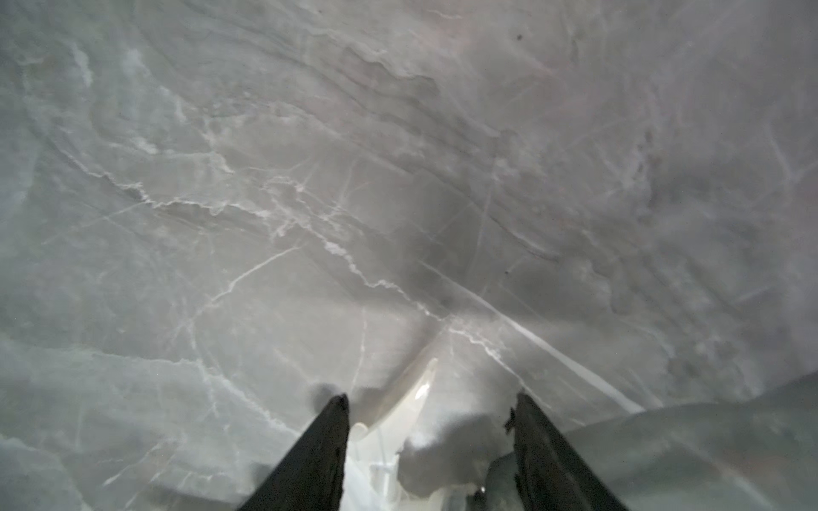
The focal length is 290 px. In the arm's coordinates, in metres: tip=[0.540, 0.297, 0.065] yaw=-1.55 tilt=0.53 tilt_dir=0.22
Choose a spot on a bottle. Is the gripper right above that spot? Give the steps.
Bottle: pixel (685, 442)
Where the gripper would land: (434, 368)
Error right in the image ≈ 0.110 m
Error up in the image ≈ -0.027 m
Image right, in the arm's axes = (cos(yaw), sin(yaw)) = (cos(-1.55), sin(-1.55)) = (0.021, -1.000)
Image up, in the arm's axes = (-sin(yaw), cos(yaw)) = (1.000, 0.021)
Move = error right × image right + error up × image up = 0.110 × (0.021, -1.000) + (-0.027) × (1.000, 0.021) = (-0.025, -0.111) m
Target = tip + move = (0.540, 0.297) + (-0.025, -0.111) = (0.515, 0.186) m
Distance to move = √((-0.025)² + (-0.111)²) = 0.114 m
Lined up (within 0.02 m)? 0.114 ≥ 0.02, so no
